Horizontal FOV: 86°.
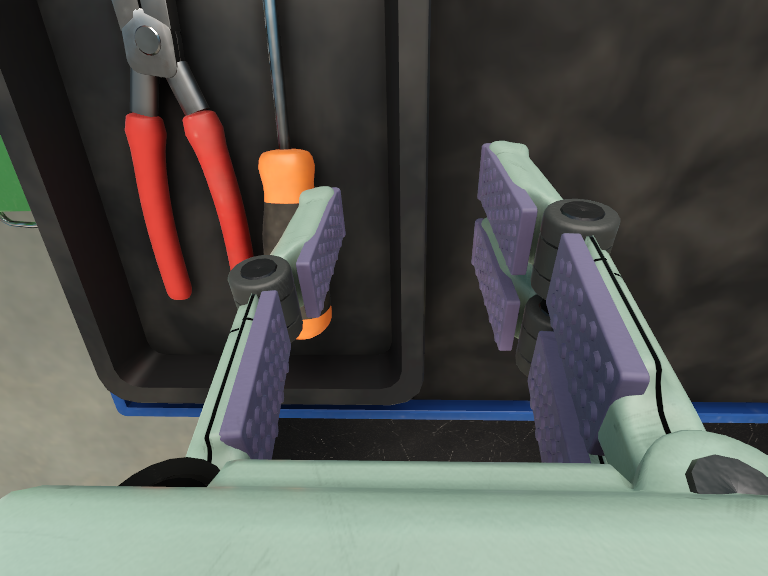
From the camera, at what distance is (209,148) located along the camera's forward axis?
20.1 cm

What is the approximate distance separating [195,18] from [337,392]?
0.675ft

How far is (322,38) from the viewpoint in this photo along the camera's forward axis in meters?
0.192

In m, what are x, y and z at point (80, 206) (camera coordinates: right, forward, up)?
(-0.162, 0.219, 0.043)

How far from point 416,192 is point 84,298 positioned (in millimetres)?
192

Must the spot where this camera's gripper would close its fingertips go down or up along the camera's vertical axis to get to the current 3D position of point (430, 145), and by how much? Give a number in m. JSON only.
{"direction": "up", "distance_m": 0.057}

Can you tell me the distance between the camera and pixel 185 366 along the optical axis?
0.873ft

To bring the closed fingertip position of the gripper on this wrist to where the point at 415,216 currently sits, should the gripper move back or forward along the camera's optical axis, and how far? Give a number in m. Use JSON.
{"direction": "forward", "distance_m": 0.071}

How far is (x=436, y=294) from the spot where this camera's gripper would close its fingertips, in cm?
12.6

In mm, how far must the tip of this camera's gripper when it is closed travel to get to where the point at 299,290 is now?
39

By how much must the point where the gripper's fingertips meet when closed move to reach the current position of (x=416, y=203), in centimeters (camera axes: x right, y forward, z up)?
(0.8, 6.8, 2.4)

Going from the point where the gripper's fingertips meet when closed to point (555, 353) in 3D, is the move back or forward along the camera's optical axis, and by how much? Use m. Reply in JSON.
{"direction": "back", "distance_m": 0.038}

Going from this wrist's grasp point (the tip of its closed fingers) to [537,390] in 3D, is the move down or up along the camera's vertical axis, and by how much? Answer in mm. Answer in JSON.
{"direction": "down", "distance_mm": 41}

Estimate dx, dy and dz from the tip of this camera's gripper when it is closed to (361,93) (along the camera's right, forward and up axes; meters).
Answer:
(-0.019, 0.072, 0.078)

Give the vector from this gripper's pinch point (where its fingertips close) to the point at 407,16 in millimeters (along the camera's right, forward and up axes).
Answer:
(1, 36, 92)

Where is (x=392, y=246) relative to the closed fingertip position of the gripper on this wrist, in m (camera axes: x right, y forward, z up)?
(-0.003, 0.098, 0.006)

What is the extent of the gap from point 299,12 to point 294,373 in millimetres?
194

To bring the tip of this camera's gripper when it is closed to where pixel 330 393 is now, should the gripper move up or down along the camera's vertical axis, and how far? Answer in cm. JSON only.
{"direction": "down", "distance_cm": 8.1}

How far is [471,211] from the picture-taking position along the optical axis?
0.748 feet

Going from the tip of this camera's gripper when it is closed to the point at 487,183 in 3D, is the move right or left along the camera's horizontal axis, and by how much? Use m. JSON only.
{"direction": "right", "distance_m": 0.023}
